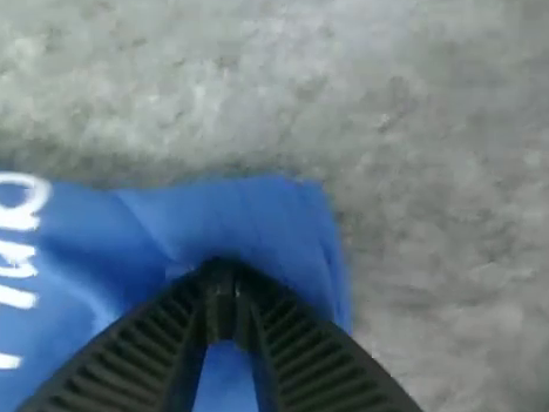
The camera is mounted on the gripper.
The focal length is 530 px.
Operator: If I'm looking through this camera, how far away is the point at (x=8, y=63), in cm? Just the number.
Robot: 11.2
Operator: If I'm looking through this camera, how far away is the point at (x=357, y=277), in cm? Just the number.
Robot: 13.0
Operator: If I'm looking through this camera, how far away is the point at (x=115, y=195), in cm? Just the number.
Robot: 11.4
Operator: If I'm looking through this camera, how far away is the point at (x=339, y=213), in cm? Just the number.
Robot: 12.5
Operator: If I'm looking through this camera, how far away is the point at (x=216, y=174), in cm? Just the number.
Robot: 12.0
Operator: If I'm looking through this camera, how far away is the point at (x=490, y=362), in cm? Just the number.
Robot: 13.8
